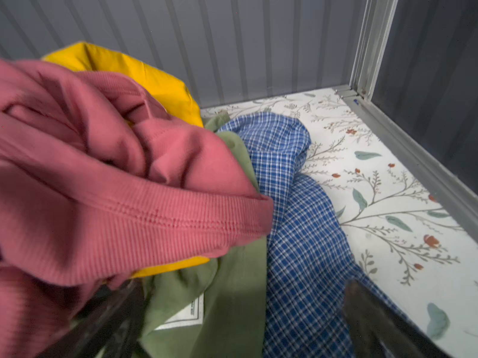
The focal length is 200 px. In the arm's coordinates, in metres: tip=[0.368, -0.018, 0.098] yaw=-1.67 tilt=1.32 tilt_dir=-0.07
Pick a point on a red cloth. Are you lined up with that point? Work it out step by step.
Red cloth: pixel (96, 199)
Where the gripper would land if it went straight down: (251, 320)
Gap right in the image ≈ -0.062 m
Gap up in the image ≈ 0.024 m
Image right, in the arm's axes = (cos(yaw), sin(yaw)) = (cos(-1.67), sin(-1.67)) = (-0.099, -0.995)
Image up, in the arm's axes = (-sin(yaw), cos(yaw)) = (0.995, -0.099)
Move = gap right × image right + gap up × image up = -0.062 × (-0.099, -0.995) + 0.024 × (0.995, -0.099) = (0.030, 0.059) m
Goal = tip + move = (0.368, -0.018) + (0.030, 0.059) = (0.398, 0.041) m
Length of the move = √(0.030² + 0.059²) = 0.066 m
Lined up (within 0.02 m)? 0.066 ≥ 0.02, so no
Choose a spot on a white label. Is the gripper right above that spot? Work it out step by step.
White label: pixel (190, 316)
Where the gripper would land if it went straight down: (251, 320)
Gap right in the image ≈ -0.043 m
Gap up in the image ≈ 0.007 m
Image right, in the arm's axes = (cos(yaw), sin(yaw)) = (cos(-1.67), sin(-1.67)) = (-0.099, -0.995)
Image up, in the arm's axes = (-sin(yaw), cos(yaw)) = (0.995, -0.099)
Move = gap right × image right + gap up × image up = -0.043 × (-0.099, -0.995) + 0.007 × (0.995, -0.099) = (0.011, 0.042) m
Goal = tip + move = (0.368, -0.018) + (0.011, 0.042) = (0.379, 0.024) m
Length of the move = √(0.011² + 0.042²) = 0.043 m
Lined up (within 0.02 m)? 0.043 ≥ 0.02, so no
